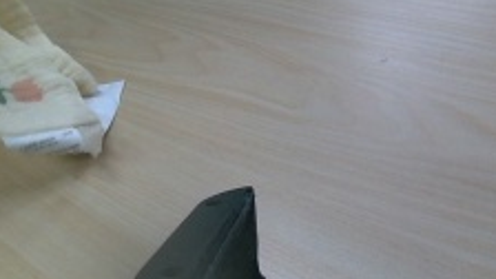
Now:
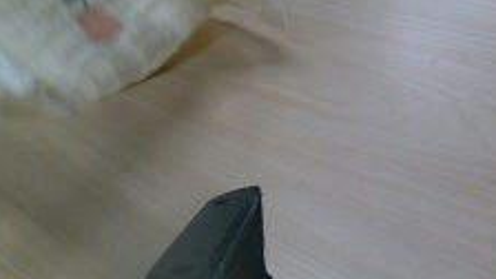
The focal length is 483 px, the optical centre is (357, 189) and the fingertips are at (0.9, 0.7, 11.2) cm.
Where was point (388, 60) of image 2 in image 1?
[336, 60]
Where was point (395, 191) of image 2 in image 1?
[344, 189]
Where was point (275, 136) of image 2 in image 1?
[225, 138]
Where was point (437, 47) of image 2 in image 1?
[384, 47]
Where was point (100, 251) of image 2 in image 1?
[51, 259]
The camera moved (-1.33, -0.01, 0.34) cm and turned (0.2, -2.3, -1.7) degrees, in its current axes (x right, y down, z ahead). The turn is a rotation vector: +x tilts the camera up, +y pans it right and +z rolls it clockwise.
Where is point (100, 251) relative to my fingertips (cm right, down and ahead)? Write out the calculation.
Same point in image 1: (51, 259)
Lens distortion: small, but the parallax is too slight for a reliable depth
Estimated depth ≈ 20.0 cm
Right of the camera = (x - centre x) × depth / focal length = (100 - 357) × 20.0 / 483 = -10.6 cm
Down from the camera = (y - centre y) × depth / focal length = (251 - 189) × 20.0 / 483 = 2.6 cm
Offset = (right, down, depth) - fingertips = (-10.6, 2.6, 20.0) - (0.9, 0.7, 11.2) = (-11.5, 1.9, 8.8) cm
Between the fingers? no
